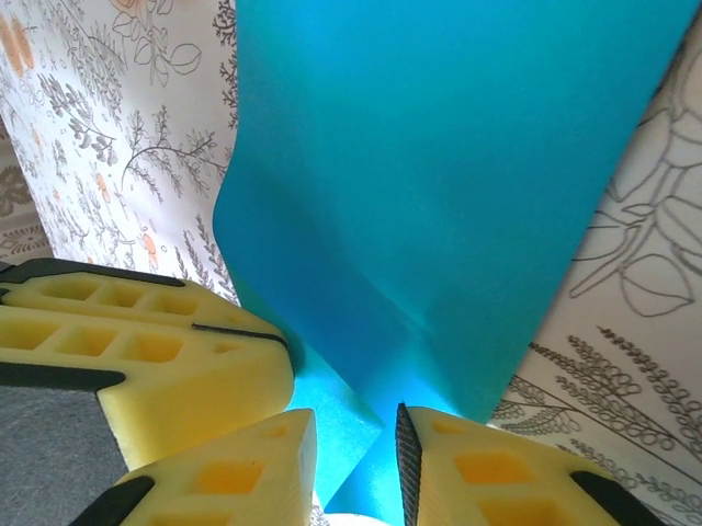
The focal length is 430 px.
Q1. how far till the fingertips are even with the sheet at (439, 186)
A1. 1.0 centimeters

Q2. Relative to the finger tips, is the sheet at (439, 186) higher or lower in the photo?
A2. higher

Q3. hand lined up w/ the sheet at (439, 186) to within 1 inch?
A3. no

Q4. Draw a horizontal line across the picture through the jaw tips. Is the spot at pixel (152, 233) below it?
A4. no

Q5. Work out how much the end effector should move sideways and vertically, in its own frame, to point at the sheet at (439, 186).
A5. right 1.5 centimeters; up 5.0 centimeters

